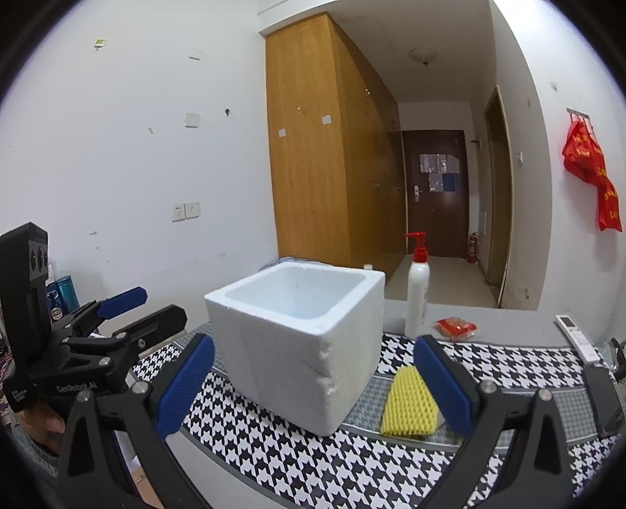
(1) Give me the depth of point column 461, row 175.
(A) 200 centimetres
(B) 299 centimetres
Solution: (B) 299 centimetres
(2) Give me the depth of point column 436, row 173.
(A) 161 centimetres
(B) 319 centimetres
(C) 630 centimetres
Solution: (B) 319 centimetres
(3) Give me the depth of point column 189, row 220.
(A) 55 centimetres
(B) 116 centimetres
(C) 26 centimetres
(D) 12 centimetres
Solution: (B) 116 centimetres
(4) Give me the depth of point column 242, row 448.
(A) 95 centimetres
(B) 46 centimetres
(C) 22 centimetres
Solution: (C) 22 centimetres
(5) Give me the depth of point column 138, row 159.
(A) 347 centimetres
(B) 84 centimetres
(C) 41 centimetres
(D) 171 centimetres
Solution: (B) 84 centimetres
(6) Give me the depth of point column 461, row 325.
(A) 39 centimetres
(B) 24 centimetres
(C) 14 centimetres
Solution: (A) 39 centimetres
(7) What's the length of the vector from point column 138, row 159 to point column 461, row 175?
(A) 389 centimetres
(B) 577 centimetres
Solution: (A) 389 centimetres
